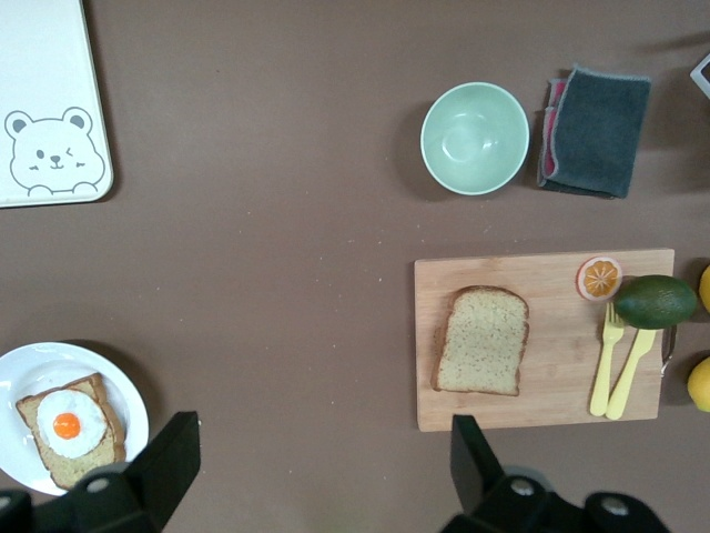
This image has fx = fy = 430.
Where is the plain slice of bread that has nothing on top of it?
It is on the wooden cutting board.
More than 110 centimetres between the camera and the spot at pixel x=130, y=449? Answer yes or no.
no
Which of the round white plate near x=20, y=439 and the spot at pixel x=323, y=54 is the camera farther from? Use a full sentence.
In this photo, of the round white plate near x=20, y=439 and the spot at pixel x=323, y=54, the more distant one is the round white plate near x=20, y=439.
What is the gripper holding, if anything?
Nothing
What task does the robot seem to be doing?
Making an egg sandwich
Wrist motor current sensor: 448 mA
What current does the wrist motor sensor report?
448 mA
